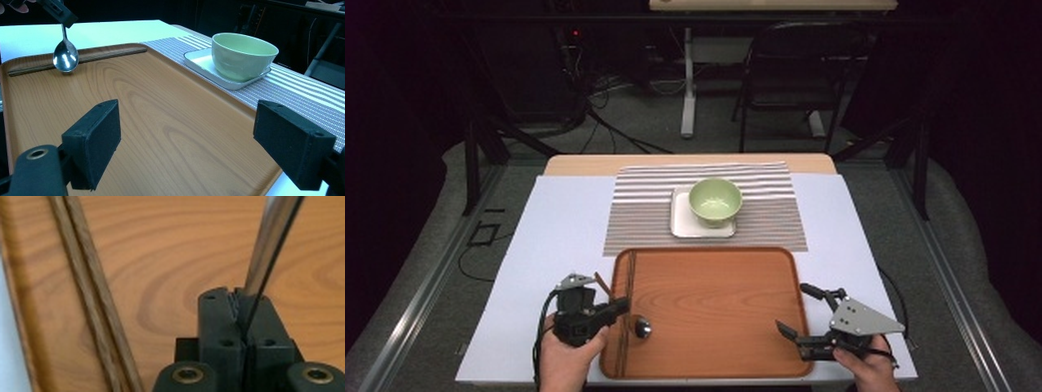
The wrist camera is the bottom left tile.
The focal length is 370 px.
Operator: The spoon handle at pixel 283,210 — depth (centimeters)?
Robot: 6.6 centimeters.
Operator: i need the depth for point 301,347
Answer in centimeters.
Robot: 20.3 centimeters.
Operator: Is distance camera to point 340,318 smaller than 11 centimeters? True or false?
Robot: False.
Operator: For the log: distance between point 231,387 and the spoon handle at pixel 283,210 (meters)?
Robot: 0.040 meters.
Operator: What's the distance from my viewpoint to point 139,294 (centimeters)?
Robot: 18.7 centimeters.
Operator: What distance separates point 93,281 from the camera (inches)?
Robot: 7.1 inches.
